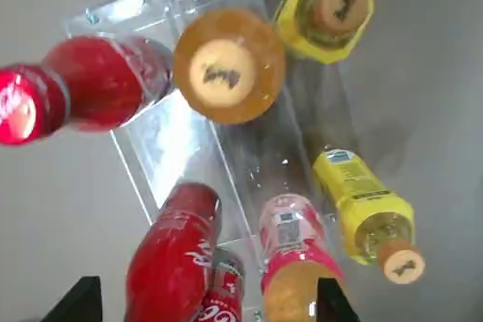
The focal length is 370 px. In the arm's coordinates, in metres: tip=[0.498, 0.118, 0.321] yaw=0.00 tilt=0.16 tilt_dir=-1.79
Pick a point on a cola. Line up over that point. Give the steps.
Cola: pixel (167, 277)
Spot straight below the gripper: (231, 167)
Gap right in the picture: about -0.031 m
Gap up in the picture: about -0.027 m
Picture right, in the arm's axes = (cos(yaw), sin(yaw)) = (cos(0.00), sin(0.00)) = (1.000, 0.000)
Picture up, in the arm's axes = (-sin(yaw), cos(yaw)) = (0.000, 1.000)
Move = gap right * picture right + gap up * picture up = -0.031 * (1.000, 0.000) + (-0.027) * (0.000, 1.000) = (-0.031, -0.027) m
Target = tip + move = (0.498, 0.118) + (-0.031, -0.027) = (0.467, 0.091) m
Distance to move = sqrt((-0.031)^2 + (-0.027)^2) = 0.041 m
Already lined up (within 0.02 m)? 0.041 >= 0.02, so no
